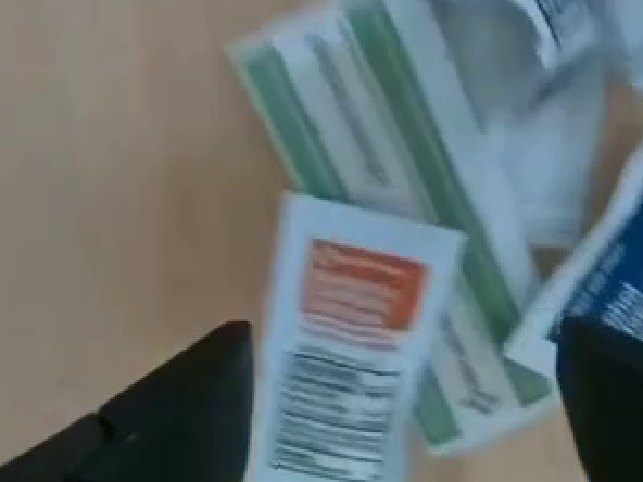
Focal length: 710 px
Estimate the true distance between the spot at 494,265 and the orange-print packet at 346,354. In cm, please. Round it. approx. 3 cm
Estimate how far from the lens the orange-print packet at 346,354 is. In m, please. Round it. approx. 0.14 m
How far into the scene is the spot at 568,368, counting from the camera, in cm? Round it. approx. 10 cm
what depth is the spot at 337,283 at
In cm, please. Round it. approx. 13 cm
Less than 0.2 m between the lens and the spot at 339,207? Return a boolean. true
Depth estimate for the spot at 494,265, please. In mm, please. approx. 133 mm
